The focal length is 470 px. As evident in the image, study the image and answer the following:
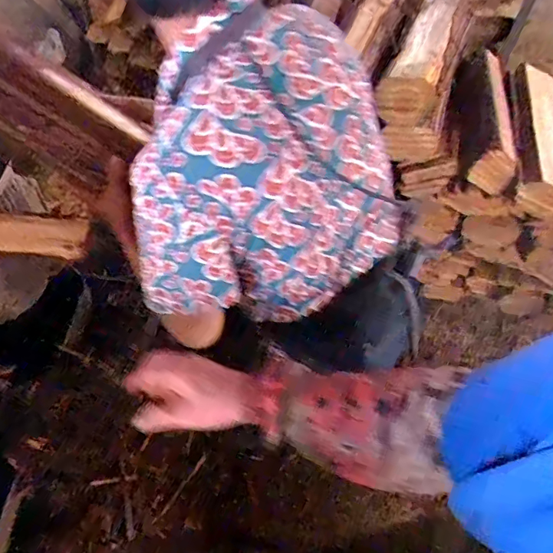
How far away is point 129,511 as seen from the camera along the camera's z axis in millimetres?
1178

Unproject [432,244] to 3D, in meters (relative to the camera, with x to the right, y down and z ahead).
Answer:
(0.457, -0.094, 1.371)

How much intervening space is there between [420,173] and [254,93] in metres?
0.811

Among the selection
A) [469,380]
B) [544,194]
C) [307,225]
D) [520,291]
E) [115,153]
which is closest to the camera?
[469,380]

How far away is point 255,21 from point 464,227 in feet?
3.275

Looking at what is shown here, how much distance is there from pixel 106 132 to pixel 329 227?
412 millimetres

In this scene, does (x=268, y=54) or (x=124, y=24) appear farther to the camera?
(x=124, y=24)

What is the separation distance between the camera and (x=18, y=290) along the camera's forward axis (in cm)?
130.6

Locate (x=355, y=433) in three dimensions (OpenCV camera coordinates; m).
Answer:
(0.075, 0.150, 0.444)

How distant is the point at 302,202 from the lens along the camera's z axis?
1.707 ft

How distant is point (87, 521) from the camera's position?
1139 millimetres

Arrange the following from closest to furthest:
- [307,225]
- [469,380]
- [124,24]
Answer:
[469,380] → [307,225] → [124,24]

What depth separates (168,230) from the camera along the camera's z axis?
0.492m

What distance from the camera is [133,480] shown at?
3.924 feet

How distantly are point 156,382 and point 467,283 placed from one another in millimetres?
1256

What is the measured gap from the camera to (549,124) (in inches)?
49.28

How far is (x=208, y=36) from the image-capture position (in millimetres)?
476

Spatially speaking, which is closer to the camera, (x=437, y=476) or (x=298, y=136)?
(x=437, y=476)

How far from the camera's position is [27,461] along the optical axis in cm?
111.2

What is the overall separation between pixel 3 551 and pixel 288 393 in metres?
1.011

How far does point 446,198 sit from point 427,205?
2.14 inches

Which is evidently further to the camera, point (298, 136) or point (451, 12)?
point (451, 12)

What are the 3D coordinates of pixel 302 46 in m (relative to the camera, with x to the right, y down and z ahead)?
(0.029, -0.254, 0.522)
